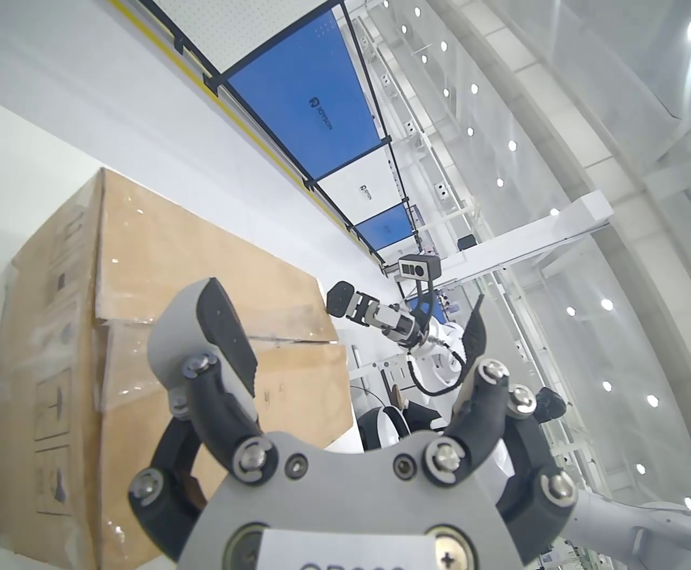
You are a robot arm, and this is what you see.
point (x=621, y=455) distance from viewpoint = 5.6 metres
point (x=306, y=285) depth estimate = 0.4 metres
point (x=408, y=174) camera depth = 7.6 metres
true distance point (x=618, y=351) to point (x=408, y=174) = 6.9 metres
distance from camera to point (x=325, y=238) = 3.3 metres
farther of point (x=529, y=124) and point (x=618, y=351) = point (x=529, y=124)
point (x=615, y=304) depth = 5.6 metres
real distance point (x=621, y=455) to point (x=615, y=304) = 3.8 metres
